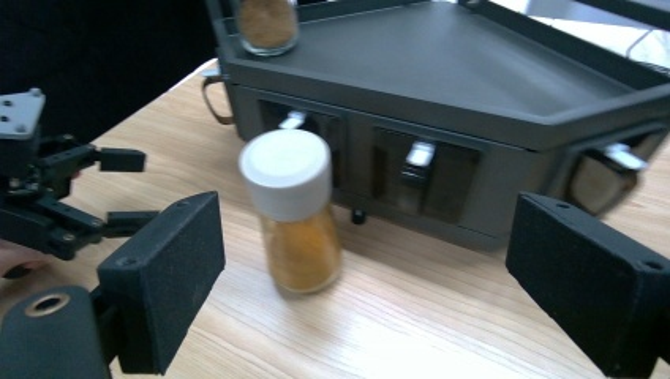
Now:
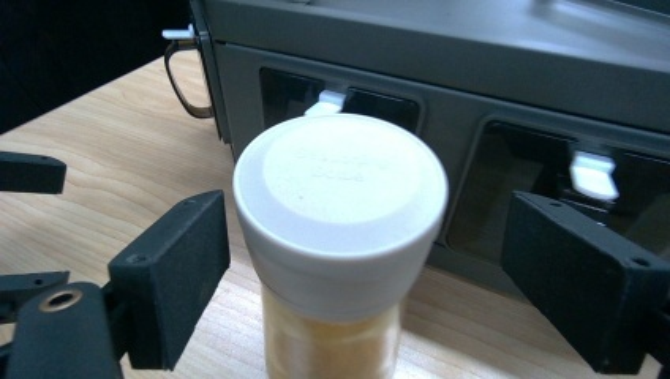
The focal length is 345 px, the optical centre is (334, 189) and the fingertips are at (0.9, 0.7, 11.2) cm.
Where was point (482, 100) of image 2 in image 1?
[372, 116]
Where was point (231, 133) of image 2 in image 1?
[245, 135]
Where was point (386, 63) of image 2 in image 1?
[322, 97]
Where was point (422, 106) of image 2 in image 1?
[343, 119]
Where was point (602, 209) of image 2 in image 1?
[424, 171]
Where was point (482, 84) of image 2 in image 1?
[371, 108]
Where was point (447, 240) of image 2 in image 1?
[373, 196]
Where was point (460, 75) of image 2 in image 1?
[357, 103]
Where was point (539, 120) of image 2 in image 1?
[398, 126]
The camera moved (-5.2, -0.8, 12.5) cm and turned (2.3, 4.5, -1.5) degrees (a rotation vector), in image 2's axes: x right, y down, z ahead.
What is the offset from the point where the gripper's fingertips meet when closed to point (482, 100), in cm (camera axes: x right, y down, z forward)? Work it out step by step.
Same point in image 1: (372, 116)
Lens distortion: small
Corrected for the turn = (372, 116) rotated by (-2.3, -4.5, 1.5) degrees = (346, 131)
Parallax in x = 346 - 482 = -136 px
Pixels from centre = 346 - 334 = 12 px
Depth = (focal length * move right - pixels from centre * move ahead) / parallax = (345 * (-5.2) - 12 * 12.5) / (-136) = (-1794 - 150) / (-136) = -1944 / (-136) = 14.3 cm
Right of the camera = (x - centre x) * depth / focal length = (482 - 334) * 14.3 / 345 = 6.1 cm
Down from the camera = (y - centre y) * depth / focal length = (100 - 189) * 14.3 / 345 = -3.7 cm
From the fingertips = (right, down, depth) - fingertips = (6.1, -3.7, 14.3) - (0.9, 0.7, 11.2) = (5.2, -4.4, 3.1) cm
Between the fingers? no
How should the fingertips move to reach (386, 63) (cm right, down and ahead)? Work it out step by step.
Same point in image 1: (322, 97)
Lens distortion: small
Corrected for the turn = (322, 97) rotated by (-2.3, -4.5, 1.5) degrees = (297, 111)
Parallax in x = 297 - 386 = -89 px
Pixels from centre = 297 - 334 = -37 px
Depth = (focal length * move right - pixels from centre * move ahead) / parallax = (345 * (-5.2) - (-37) * 12.5) / (-89) = (-1794 - (-462.5)) / (-89) = -1331.5 / (-89) = 15.0 cm
Right of the camera = (x - centre x) * depth / focal length = (386 - 334) * 15.0 / 345 = 2.3 cm
Down from the camera = (y - centre y) * depth / focal length = (63 - 189) * 15.0 / 345 = -5.5 cm
From the fingertips = (right, down, depth) - fingertips = (2.3, -5.5, 15.0) - (0.9, 0.7, 11.2) = (1.4, -6.2, 3.8) cm
Between the fingers? no
